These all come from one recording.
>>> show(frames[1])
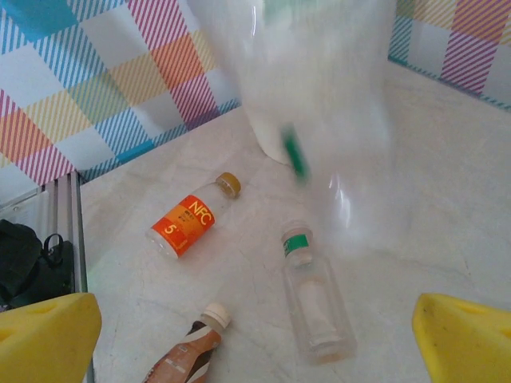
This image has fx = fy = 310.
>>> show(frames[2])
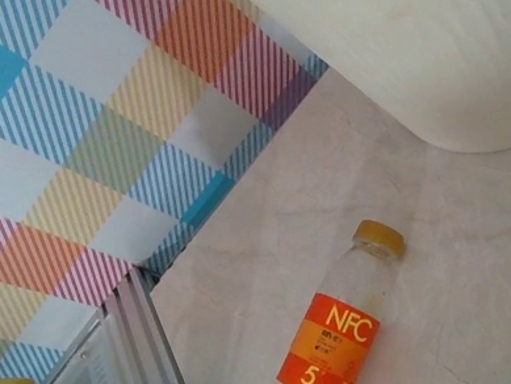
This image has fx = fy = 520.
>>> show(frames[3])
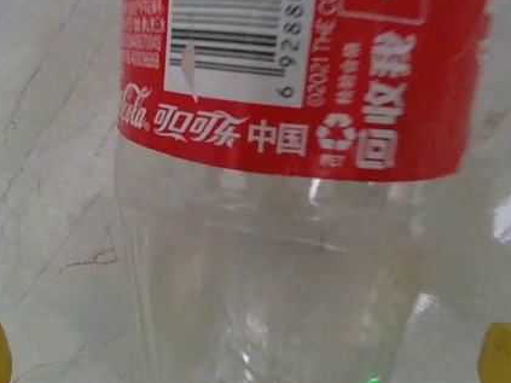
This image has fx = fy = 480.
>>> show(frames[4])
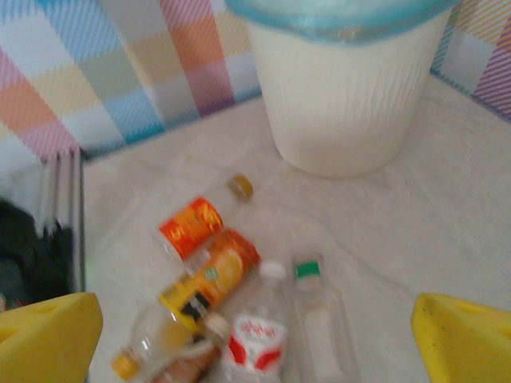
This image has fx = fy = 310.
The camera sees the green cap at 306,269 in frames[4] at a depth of 36 cm.
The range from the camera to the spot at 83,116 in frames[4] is 62 cm.
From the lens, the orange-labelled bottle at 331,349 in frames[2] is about 38 cm away.
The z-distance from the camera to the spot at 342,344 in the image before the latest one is 13 cm.
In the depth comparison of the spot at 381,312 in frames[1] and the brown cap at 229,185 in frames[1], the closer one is the spot at 381,312 in frames[1].
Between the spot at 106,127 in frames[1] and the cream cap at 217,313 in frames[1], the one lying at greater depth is the spot at 106,127 in frames[1].
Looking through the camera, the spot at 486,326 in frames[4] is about 7 cm away.
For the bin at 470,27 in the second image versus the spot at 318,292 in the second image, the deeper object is the spot at 318,292 in the second image.
